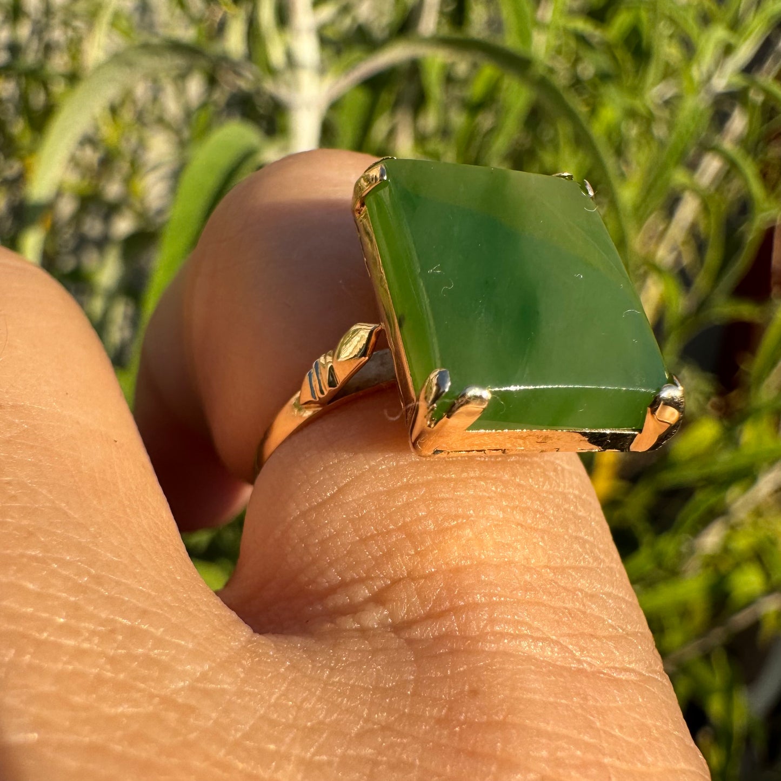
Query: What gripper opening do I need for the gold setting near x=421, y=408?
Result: 1.6 centimetres
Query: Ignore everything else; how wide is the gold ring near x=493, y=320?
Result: 1.8 centimetres
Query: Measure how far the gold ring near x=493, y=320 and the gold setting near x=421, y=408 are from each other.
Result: 0.6 centimetres
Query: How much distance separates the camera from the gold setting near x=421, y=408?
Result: 5.6 centimetres
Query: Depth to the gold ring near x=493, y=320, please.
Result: 5.8 centimetres
